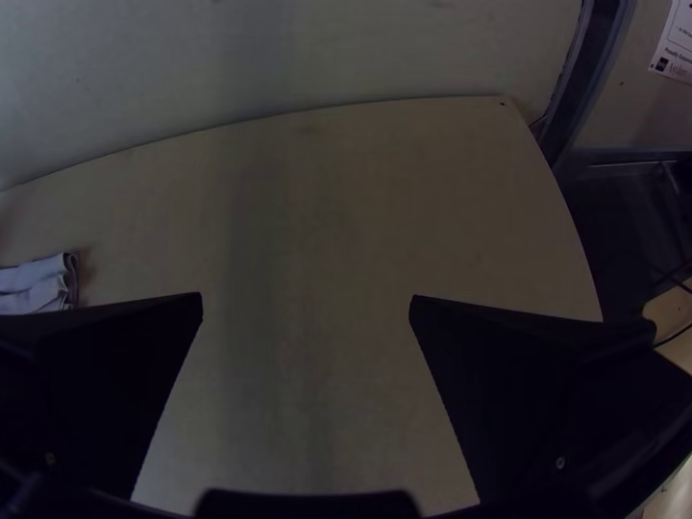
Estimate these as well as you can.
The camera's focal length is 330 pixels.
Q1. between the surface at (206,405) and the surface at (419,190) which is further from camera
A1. The surface at (419,190).

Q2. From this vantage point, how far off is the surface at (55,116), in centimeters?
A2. ~34.6 centimetres.

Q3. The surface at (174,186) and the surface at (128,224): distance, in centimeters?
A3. ~8.3 centimetres.

